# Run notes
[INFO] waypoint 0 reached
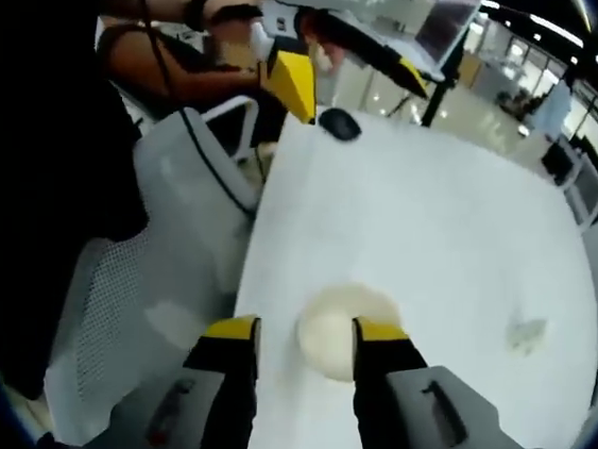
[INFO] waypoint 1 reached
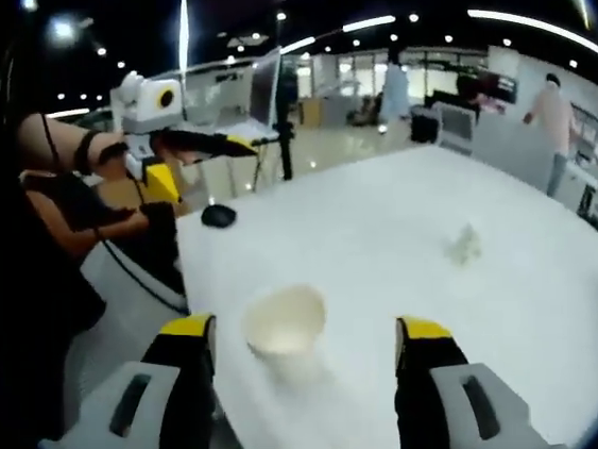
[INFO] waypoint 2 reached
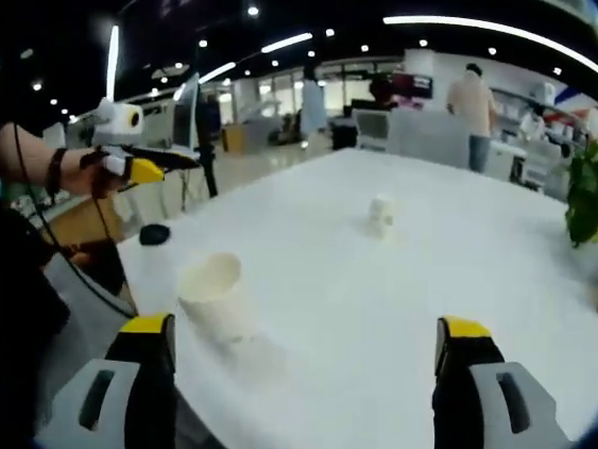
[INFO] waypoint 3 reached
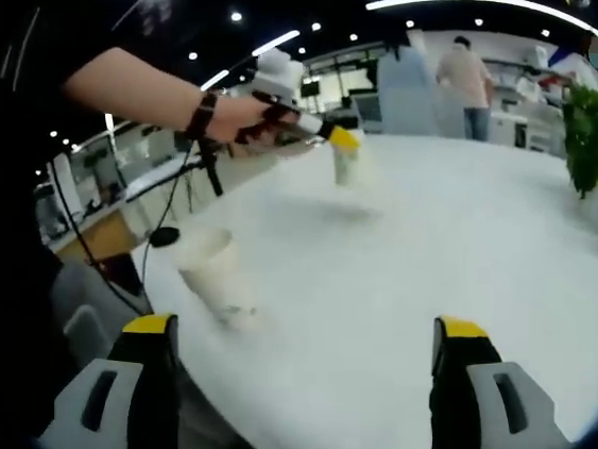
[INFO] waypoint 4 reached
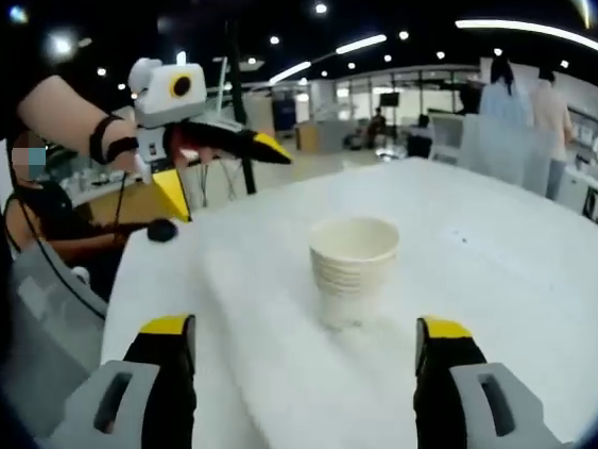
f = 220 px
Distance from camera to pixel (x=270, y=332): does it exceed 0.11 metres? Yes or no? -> yes
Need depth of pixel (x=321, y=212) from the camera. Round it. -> 0.49 metres
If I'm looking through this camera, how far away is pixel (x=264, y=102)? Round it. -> 5.37 metres
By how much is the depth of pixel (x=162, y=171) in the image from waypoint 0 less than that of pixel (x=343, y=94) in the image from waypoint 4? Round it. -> 5.00 metres
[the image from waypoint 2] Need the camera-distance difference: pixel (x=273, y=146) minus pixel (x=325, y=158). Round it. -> 4.42 metres
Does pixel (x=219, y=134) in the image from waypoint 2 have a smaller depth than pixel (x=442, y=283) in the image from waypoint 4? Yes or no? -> no
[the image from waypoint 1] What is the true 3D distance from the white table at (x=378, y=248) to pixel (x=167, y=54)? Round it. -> 5.78 metres
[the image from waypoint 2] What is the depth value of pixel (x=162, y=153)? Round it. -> 0.31 metres
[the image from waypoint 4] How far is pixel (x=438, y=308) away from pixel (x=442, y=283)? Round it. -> 0.05 metres
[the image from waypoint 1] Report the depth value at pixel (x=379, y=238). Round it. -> 0.42 metres
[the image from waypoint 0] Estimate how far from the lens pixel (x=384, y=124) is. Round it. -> 0.45 metres
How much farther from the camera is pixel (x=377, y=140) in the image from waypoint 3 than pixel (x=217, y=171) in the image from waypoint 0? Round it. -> 0.75 metres
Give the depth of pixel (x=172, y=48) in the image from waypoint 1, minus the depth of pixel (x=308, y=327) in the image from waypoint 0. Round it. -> 3.08 metres
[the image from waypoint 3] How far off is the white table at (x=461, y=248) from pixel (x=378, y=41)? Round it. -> 5.96 metres
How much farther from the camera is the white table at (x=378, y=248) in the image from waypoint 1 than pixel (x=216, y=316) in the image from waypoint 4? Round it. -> 0.14 metres
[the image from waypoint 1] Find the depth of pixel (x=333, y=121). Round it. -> 4.92 metres
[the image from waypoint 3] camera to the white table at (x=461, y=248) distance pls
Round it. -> 0.27 metres
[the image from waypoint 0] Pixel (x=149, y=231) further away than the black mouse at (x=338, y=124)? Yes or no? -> no
